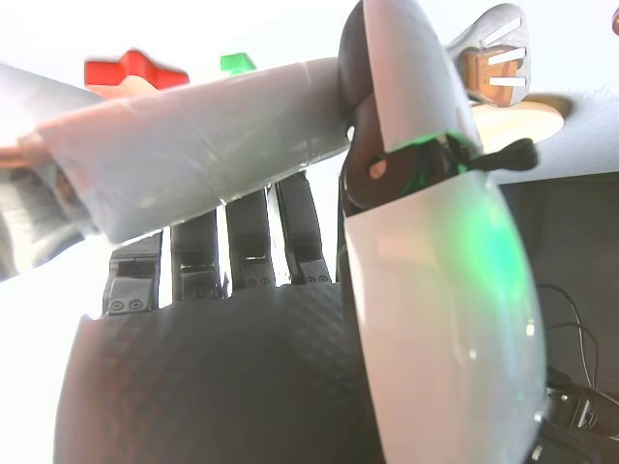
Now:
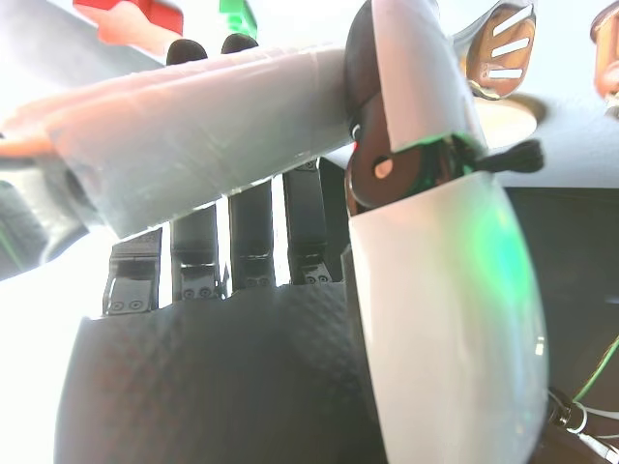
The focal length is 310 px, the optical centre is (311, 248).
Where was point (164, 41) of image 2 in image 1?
hidden
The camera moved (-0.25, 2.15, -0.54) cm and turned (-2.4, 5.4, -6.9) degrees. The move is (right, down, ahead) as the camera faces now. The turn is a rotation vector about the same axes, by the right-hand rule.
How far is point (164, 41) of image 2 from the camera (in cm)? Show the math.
Match in image 1: hidden, so can't triangulate
Estimated depth ~ 22.7 cm
